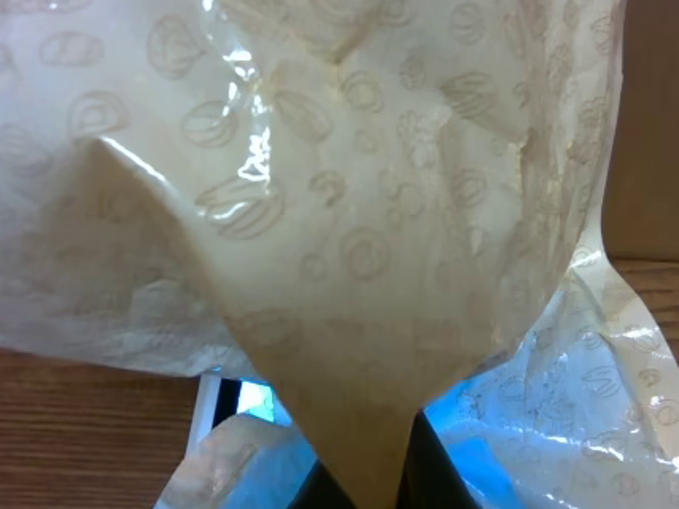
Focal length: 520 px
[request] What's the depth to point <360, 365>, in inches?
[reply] Approximately 2.8 in.
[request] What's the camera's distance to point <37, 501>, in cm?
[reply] Approximately 22.3 cm.
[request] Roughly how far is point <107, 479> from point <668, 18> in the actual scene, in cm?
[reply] Approximately 27.2 cm.
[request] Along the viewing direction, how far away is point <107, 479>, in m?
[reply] Approximately 0.224 m.
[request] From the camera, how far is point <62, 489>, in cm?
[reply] Approximately 22.4 cm.
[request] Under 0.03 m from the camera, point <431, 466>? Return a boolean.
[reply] False
